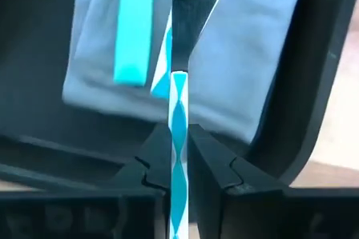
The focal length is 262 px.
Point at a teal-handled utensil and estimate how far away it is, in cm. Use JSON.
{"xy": [135, 16], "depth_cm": 14.6}
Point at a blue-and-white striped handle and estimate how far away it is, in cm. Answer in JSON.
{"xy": [178, 111], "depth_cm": 10.2}
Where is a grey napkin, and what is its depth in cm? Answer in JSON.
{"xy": [240, 46], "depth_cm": 14.8}
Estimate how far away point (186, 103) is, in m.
0.10
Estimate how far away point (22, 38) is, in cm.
16.4
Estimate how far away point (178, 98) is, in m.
0.10
